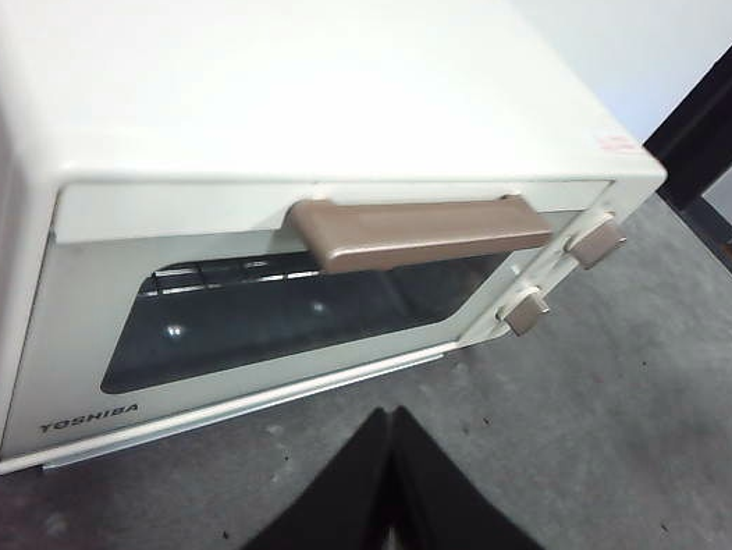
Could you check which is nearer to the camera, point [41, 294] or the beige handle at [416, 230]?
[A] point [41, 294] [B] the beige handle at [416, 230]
A
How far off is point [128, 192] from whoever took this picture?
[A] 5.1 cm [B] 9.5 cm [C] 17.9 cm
C
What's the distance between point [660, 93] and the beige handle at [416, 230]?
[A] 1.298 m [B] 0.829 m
A
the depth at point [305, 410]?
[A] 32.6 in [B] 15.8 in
B
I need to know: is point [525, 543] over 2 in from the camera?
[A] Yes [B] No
A
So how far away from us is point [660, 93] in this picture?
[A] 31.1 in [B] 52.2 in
B
